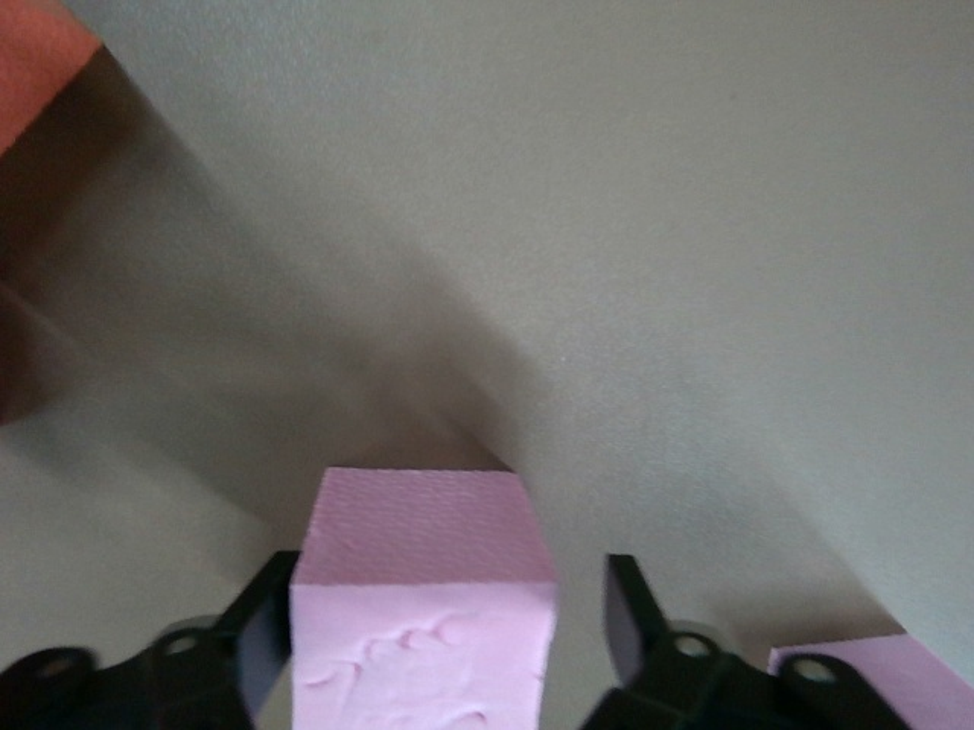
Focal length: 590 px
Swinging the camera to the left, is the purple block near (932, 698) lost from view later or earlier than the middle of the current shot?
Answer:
earlier
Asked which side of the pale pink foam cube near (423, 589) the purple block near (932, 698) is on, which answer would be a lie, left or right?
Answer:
left
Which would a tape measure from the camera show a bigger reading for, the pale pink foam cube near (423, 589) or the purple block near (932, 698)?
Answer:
the purple block
